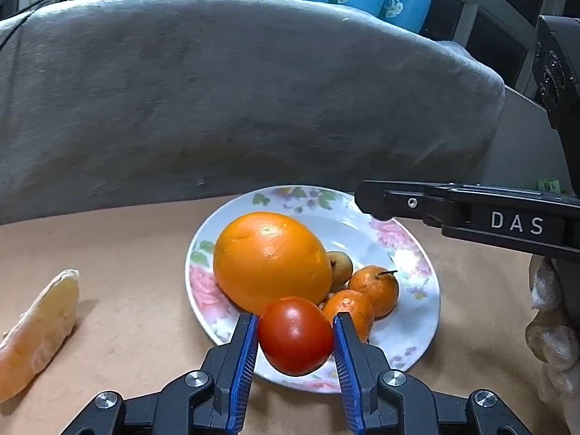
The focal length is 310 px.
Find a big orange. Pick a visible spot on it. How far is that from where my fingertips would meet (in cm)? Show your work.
Where the fingertips would meet: at (295, 322), depth ≈ 13.1 cm
Big orange: at (266, 255), depth ≈ 16.4 cm
Ahead = object depth - fingertip depth = 16.4 - 13.1 = 3.3 cm
Right of the fingertips ≈ -1.5 cm
Down from the fingertips ≈ -2.8 cm
Straight-line distance = √(ahead² + right² + down²) = √(3.3² + (-1.5)² + (-2.8)²) = 4.6 cm
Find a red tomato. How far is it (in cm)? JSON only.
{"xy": [294, 332], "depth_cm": 10.8}
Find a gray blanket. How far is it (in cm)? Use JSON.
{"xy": [123, 97], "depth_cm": 18.4}
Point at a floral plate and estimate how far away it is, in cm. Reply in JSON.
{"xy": [330, 213], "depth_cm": 26.3}
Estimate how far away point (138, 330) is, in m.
0.17
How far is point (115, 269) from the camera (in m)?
0.20
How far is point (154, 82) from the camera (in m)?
0.19
